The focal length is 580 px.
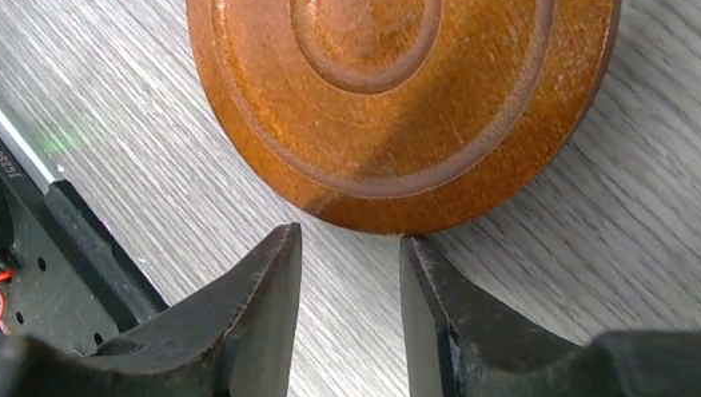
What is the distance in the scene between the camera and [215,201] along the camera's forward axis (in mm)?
188

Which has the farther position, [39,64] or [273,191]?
[39,64]

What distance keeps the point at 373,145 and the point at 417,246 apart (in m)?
0.028

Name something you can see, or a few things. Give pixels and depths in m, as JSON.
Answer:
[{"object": "grooved brown coaster", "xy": [395, 28], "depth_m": 0.129}]

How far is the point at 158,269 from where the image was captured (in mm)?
213

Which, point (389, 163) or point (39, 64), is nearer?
point (389, 163)

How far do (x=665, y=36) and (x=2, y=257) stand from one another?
0.253 m

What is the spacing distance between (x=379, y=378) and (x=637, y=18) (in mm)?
117

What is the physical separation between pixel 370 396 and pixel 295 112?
8.8 cm

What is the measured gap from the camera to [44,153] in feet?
0.772

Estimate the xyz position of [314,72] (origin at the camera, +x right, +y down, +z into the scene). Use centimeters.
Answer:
(-0.9, -3.1, 14.3)

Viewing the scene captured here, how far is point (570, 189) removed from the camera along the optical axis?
12.7cm

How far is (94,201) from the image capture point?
22.3cm

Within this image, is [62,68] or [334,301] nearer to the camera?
[334,301]

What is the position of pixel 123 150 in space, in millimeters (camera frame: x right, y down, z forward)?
(-81, -17, 206)

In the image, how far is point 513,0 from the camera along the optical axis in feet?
0.371

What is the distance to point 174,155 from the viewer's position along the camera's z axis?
19.3 cm

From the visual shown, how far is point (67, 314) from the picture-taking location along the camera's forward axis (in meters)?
0.235
